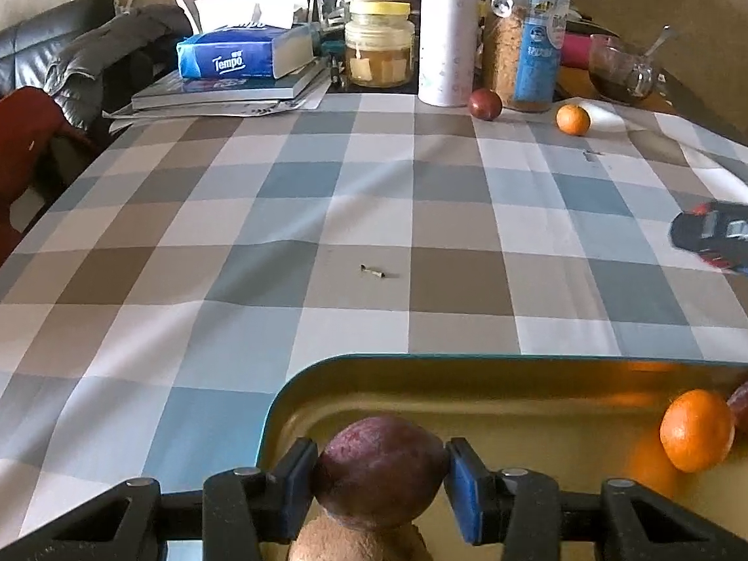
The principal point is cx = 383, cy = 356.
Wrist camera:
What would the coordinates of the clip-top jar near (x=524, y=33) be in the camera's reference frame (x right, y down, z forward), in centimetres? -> (15.2, -32.9, 44.5)
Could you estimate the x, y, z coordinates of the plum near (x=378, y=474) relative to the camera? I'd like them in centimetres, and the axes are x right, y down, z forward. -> (-0.2, 3.7, 12.5)
